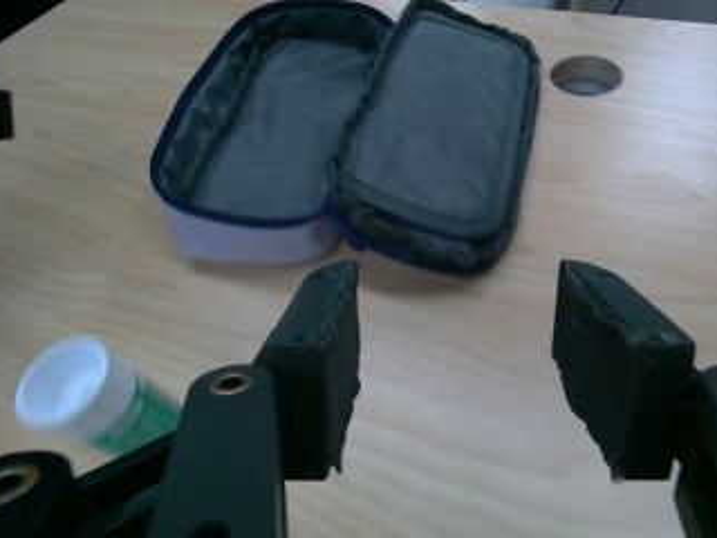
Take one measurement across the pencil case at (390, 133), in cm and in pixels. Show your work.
Actual size ~ 22.4 cm
Edges: (168, 123), (529, 140)
Size in pixels = sqrt((529 - 168)**2 + (140 - 123)**2) = 361 px
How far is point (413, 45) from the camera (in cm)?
31.7
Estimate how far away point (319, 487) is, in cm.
20.1
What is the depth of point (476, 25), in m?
0.342
